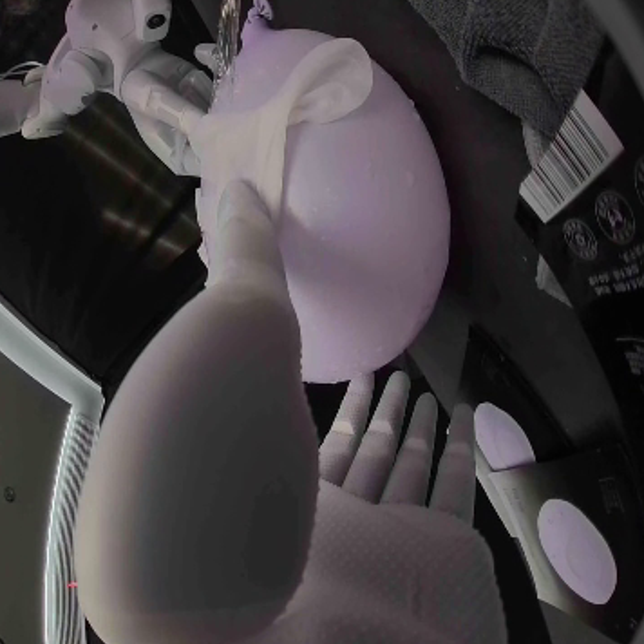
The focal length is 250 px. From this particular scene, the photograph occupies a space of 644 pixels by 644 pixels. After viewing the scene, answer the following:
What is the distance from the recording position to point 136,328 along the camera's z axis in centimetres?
107.6

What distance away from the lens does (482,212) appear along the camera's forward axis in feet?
0.417

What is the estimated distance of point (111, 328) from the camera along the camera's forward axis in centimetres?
100.0

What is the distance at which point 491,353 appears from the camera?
0.159 meters

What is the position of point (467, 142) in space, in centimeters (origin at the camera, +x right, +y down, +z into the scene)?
(8.2, -8.1, 11.4)

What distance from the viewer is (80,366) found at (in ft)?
3.339

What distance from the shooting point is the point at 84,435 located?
0.950 m

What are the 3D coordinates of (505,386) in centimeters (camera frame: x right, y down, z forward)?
(13.3, 3.2, 14.9)

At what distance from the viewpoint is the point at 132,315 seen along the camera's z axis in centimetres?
102.7

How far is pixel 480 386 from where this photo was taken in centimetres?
18.3

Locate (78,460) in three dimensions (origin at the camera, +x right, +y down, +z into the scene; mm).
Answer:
(-1398, 609, 867)

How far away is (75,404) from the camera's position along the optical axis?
36.78 inches
